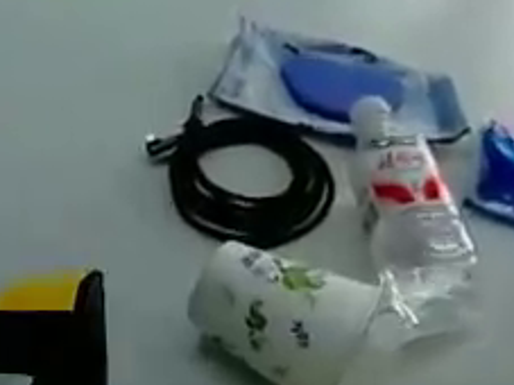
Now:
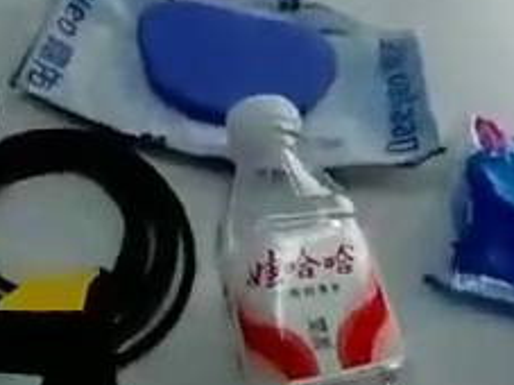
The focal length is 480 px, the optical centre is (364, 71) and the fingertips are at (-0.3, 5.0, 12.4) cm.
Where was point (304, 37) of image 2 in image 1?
[383, 76]
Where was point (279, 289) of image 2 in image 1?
[394, 169]
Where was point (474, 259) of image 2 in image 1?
[492, 194]
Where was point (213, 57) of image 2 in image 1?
[332, 85]
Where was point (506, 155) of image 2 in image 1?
[509, 141]
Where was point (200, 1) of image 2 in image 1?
[316, 56]
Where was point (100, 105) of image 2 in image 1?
[269, 107]
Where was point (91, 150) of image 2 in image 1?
[267, 132]
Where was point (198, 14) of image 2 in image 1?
[318, 63]
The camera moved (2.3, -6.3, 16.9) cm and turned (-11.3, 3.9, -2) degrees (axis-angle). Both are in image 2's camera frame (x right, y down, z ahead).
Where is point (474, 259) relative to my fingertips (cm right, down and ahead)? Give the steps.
In image 1: (492, 194)
Lens distortion: noticeable, but triangulation still works here
Corrected for the turn = (492, 194) rotated by (11.3, -3.9, 2) degrees = (452, 99)
Parallax in y = 99 − 259 = -160 px
Pixels from centre = 99 − 71 = 28 px
Depth = (focal length × move down − pixels from centre × move ahead) ÷ parallax = (480 × (-6.3) − 28 × 16.9) ÷ (-160) = (-3024 − 473.2) ÷ (-160) = -3497.2 ÷ (-160) = 21.9 cm
Right of the camera ≈ 5.4 cm
Down from the camera ≈ 9.2 cm
Offset = (right, down, depth) − fingertips = (5.4, 9.2, 21.9) − (-0.3, 5.0, 12.4) = (5.7, 4.2, 9.5) cm
Between the fingers? no
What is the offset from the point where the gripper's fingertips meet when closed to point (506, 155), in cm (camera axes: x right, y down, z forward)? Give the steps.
In image 1: (509, 141)
Lens distortion: small
Corrected for the turn = (509, 141) rotated by (11.3, -3.9, 2) degrees = (472, 50)
Parallax in y = 50 − 155 = -105 px
Pixels from centre = 50 − 71 = -21 px
Depth = (focal length × move down − pixels from centre × move ahead) ÷ parallax = (480 × (-6.3) − (-21) × 16.9) ÷ (-105) = (-3024 − (-354.9)) ÷ (-105) = -2669.1 ÷ (-105) = 25.4 cm
Right of the camera ≈ 7.8 cm
Down from the camera ≈ 4.6 cm
Offset = (right, down, depth) − fingertips = (7.8, 4.6, 25.4) − (-0.3, 5.0, 12.4) = (8.1, -0.4, 13.0) cm
Between the fingers? no
